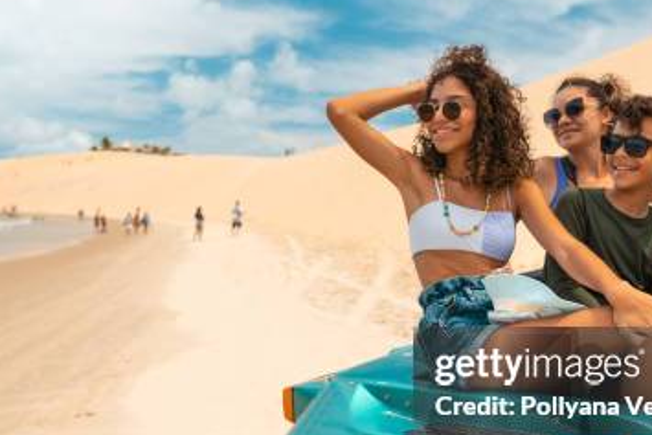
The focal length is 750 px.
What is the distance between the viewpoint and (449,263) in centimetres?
266

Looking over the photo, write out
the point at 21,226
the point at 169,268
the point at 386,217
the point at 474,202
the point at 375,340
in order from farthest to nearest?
1. the point at 21,226
2. the point at 386,217
3. the point at 169,268
4. the point at 375,340
5. the point at 474,202

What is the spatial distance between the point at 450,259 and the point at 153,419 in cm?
420

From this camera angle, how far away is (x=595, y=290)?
7.96ft

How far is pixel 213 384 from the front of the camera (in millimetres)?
7232

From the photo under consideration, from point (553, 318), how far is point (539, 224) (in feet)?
1.65

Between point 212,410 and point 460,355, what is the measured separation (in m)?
4.51

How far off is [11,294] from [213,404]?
380 inches

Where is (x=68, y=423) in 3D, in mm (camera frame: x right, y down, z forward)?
(-2098, 1679, 5998)

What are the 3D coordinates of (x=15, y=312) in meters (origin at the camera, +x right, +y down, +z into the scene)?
(-5.04, 1.56, 12.02)

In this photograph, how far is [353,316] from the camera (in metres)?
11.3

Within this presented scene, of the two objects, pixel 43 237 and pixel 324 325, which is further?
pixel 43 237

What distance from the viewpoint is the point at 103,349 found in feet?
29.4

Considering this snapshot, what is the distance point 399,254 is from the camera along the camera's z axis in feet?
73.1

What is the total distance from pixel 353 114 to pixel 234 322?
27.1 ft

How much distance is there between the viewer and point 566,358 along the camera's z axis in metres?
2.16

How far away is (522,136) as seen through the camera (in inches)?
111

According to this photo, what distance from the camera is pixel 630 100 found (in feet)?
10.0

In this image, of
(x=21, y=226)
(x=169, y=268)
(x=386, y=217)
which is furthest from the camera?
(x=21, y=226)

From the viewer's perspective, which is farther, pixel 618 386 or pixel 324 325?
pixel 324 325

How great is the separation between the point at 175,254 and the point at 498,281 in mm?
23805

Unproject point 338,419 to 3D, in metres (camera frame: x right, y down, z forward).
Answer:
(0.04, 0.67, 2.44)

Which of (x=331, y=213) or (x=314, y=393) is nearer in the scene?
(x=314, y=393)
